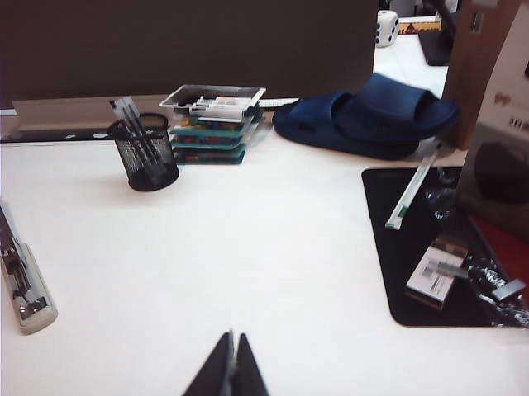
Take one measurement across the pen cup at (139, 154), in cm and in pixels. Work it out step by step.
Actual size: about 7.9 cm
Opposite edges: (121, 160), (170, 145)
Size in the image = sqrt((170 - 121)^2 + (160 - 145)^2) = 51 px
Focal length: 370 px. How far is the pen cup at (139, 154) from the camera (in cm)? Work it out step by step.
Distance from the camera = focal length * actual size / size in the image = 370 * 7.9 / 51 = 57.3 cm
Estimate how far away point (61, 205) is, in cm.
59.2
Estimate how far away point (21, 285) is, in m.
0.45
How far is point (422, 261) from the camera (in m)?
0.41
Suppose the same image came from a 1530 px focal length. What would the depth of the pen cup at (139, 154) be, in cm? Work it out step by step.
Distance from the camera = focal length * actual size / size in the image = 1530 * 7.9 / 51 = 237.0 cm
